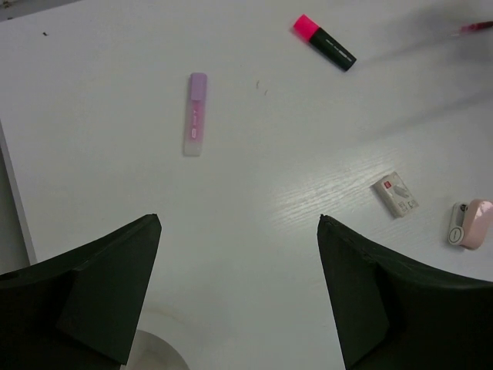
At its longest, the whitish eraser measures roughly 5.6cm.
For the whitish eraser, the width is 3.5cm.
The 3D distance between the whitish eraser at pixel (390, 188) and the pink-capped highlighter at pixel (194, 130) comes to 27.4cm.
